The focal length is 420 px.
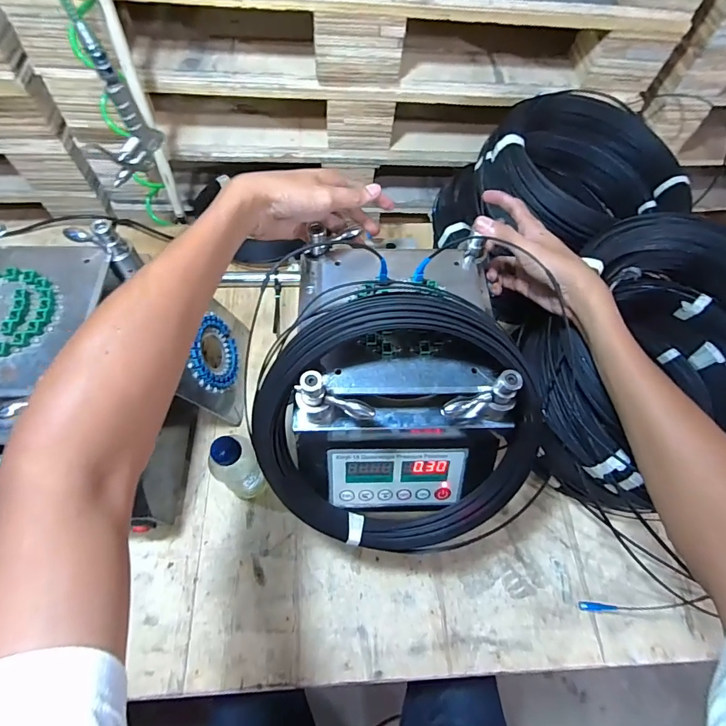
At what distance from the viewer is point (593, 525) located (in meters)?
0.602

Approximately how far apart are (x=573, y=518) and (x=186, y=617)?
1.777 feet

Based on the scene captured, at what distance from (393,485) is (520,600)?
0.259 metres

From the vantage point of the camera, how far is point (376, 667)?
517 millimetres

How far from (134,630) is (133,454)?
16.07 inches

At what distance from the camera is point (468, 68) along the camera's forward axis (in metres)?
0.703

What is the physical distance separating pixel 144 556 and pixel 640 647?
660 mm

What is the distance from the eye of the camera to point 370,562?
569 millimetres

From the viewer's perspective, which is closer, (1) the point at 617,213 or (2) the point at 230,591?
(2) the point at 230,591

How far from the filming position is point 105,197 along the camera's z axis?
903 millimetres

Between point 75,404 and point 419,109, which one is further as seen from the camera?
point 419,109

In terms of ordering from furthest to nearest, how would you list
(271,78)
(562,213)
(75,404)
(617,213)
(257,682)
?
(617,213) > (271,78) > (562,213) > (257,682) > (75,404)

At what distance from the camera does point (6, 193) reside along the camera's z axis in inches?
37.23

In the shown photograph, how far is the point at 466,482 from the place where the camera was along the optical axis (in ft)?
1.569

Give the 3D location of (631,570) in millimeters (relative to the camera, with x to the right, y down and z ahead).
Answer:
(366, 284, 573)

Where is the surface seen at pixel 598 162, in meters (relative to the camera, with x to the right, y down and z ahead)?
(0.412, -0.351, 0.735)

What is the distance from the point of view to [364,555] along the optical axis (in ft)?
1.882

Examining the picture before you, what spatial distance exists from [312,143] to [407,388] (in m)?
0.634

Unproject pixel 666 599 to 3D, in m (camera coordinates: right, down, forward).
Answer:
(0.408, 0.318, 0.565)

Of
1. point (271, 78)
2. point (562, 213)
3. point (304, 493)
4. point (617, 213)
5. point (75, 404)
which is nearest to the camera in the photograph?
point (75, 404)

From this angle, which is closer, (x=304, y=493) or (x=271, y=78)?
(x=304, y=493)

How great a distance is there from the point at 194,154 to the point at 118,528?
0.781 m

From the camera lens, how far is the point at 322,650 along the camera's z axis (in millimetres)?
523
